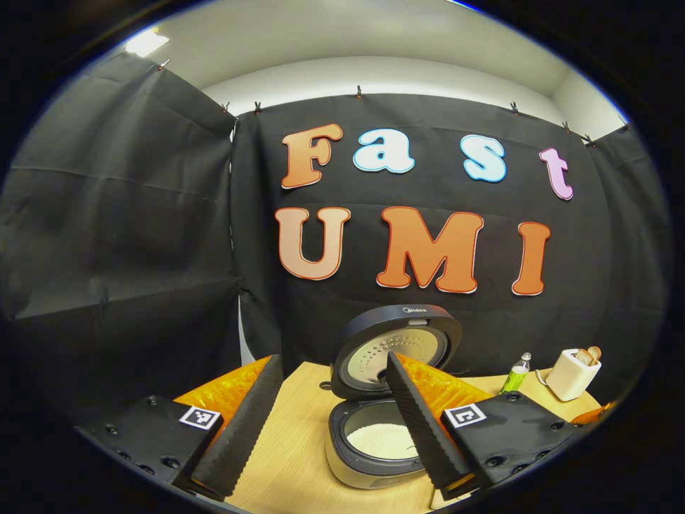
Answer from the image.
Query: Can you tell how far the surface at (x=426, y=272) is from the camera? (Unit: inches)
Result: Its depth is about 30 inches.
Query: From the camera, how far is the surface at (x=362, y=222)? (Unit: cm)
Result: The surface at (x=362, y=222) sits about 82 centimeters away.
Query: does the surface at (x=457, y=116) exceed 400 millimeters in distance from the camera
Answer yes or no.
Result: yes
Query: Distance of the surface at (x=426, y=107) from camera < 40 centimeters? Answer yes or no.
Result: no
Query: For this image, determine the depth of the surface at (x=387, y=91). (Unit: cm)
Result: It's 81 centimeters away.
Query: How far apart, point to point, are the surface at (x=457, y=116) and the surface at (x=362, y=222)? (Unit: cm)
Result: Around 73 centimeters.
